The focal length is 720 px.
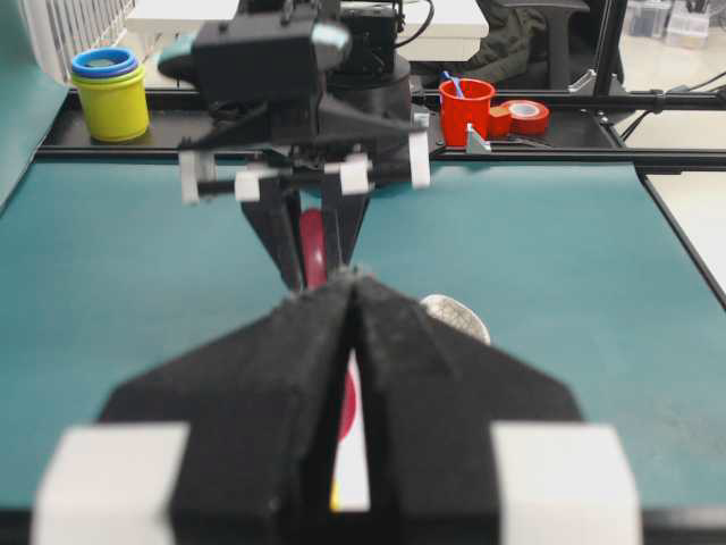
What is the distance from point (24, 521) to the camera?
62 millimetres

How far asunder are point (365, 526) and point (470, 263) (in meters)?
0.593

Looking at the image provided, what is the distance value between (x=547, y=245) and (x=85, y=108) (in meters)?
0.547

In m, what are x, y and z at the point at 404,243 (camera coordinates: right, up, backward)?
(0.051, 0.023, -0.682)

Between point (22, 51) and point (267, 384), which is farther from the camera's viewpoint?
point (22, 51)

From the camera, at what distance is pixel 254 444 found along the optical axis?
6.0 centimetres

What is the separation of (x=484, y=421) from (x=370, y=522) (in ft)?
0.055

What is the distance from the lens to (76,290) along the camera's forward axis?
2.033ft

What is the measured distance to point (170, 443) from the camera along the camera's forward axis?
0.061 m

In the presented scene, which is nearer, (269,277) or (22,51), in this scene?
(269,277)

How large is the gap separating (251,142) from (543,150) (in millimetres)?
511

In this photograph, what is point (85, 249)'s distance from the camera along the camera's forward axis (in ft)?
2.198

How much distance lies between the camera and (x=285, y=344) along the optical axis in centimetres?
8.1

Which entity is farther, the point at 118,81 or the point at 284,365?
the point at 118,81

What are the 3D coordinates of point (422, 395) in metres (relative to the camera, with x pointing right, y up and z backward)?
(0.007, -0.012, -0.066)

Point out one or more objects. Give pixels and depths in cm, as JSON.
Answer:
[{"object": "red cup", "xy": [466, 110], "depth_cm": 84.0}, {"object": "tape roll", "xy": [528, 114], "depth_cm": 89.6}, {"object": "yellow cup", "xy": [110, 93], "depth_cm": 82.3}]

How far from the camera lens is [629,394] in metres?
0.524

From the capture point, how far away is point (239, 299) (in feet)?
2.008
